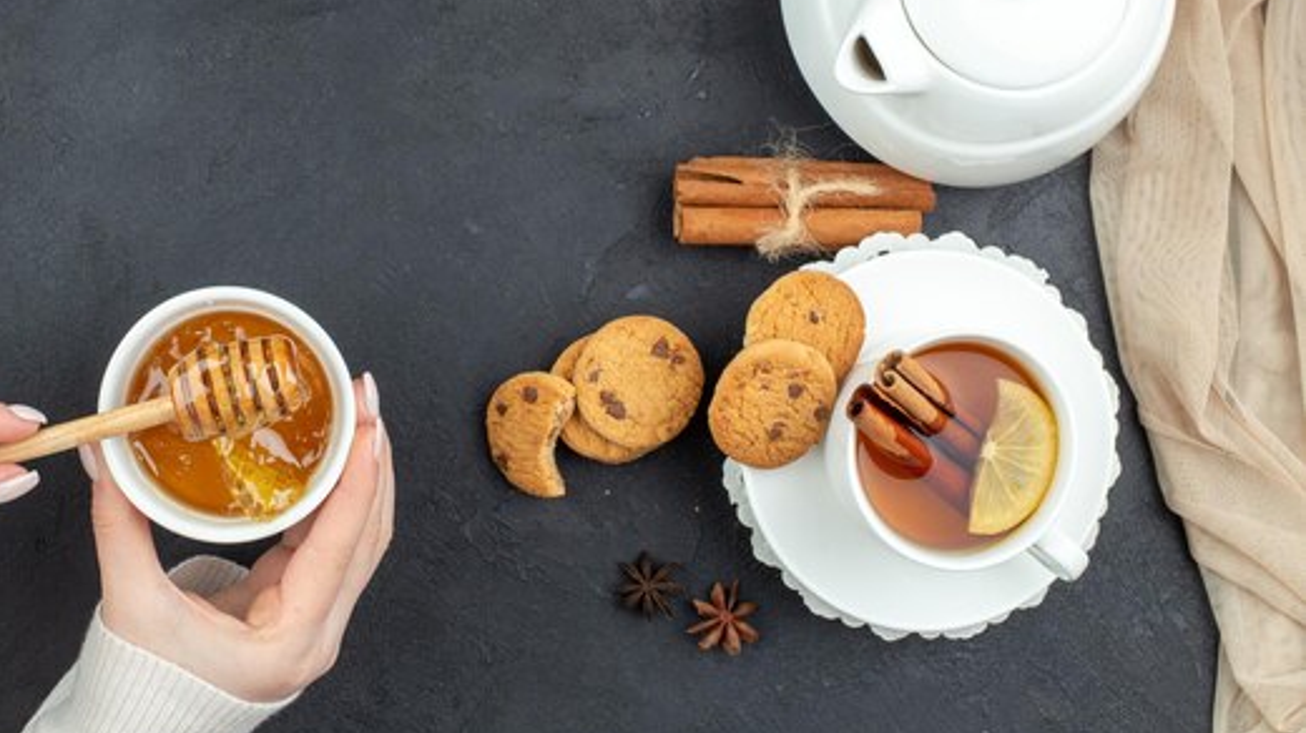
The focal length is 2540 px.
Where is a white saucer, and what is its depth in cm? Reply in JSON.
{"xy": [840, 535], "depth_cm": 91.7}
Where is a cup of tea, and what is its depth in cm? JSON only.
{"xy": [963, 460], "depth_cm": 87.5}
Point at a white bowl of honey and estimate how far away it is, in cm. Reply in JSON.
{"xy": [229, 463], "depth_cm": 86.4}
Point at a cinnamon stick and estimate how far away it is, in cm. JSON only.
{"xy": [809, 171], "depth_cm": 95.5}
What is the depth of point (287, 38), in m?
0.960
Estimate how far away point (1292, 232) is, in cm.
95.3
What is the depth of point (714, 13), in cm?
96.8
